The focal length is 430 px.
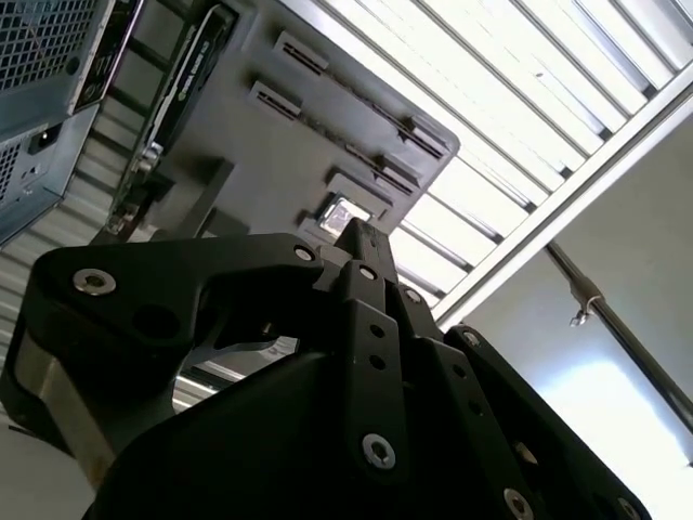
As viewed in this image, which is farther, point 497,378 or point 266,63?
point 266,63

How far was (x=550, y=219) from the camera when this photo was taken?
1.261 feet

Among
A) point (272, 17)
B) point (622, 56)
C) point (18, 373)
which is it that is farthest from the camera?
point (622, 56)

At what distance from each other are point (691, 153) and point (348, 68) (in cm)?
63.8

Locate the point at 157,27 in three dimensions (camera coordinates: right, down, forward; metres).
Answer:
(-0.131, -0.161, 0.295)

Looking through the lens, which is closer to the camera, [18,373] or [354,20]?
[18,373]

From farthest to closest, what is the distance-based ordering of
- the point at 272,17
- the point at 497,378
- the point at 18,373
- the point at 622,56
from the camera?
the point at 622,56 → the point at 272,17 → the point at 497,378 → the point at 18,373

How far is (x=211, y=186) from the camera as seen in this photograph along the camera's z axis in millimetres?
298

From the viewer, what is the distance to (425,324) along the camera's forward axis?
11.1 centimetres

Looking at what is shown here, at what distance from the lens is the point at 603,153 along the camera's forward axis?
35.0 cm

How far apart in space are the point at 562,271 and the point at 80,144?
59.1cm

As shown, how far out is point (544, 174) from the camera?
36.0 centimetres

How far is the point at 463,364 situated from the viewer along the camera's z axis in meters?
0.093

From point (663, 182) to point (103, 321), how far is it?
84.8 cm

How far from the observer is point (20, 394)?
75mm

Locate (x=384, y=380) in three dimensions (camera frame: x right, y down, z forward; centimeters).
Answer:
(0.7, 2.2, 7.7)

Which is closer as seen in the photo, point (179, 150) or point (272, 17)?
point (272, 17)

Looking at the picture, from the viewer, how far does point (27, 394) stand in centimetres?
7.4

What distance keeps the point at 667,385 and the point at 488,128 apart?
316mm

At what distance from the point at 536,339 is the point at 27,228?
41.19 inches

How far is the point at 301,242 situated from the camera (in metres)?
0.120

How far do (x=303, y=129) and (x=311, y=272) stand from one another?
241 millimetres

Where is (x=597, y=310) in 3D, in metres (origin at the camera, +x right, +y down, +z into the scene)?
(0.311, 0.063, 0.524)
